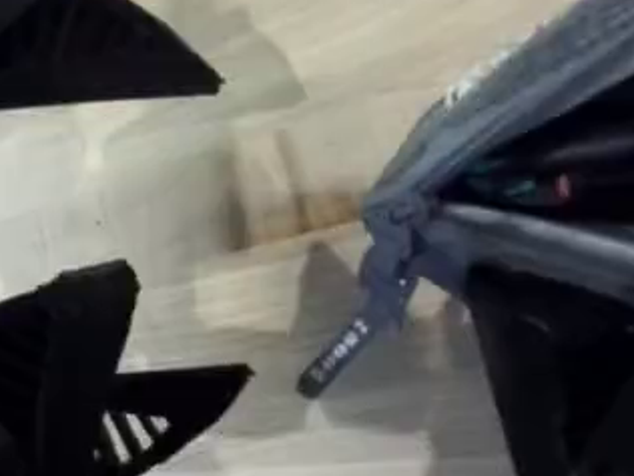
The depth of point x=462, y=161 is 7in.
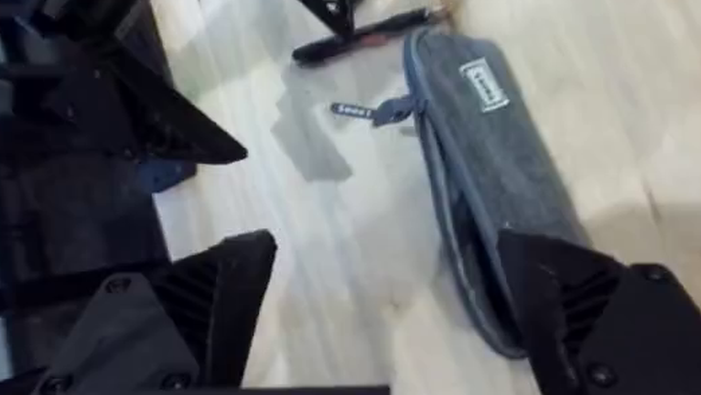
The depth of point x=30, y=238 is 83in.
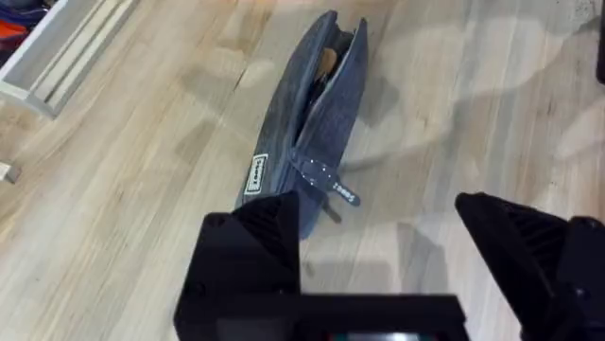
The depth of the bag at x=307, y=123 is 10in.
